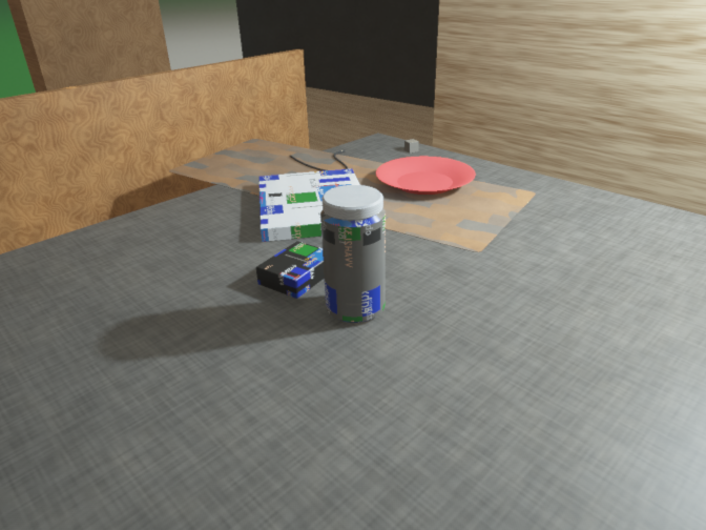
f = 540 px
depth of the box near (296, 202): 868 millimeters
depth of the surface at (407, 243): 784 millimeters
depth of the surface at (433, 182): 977 millimeters
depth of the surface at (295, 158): 1116 millimeters
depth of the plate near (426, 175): 1011 millimeters
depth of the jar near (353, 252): 565 millimeters
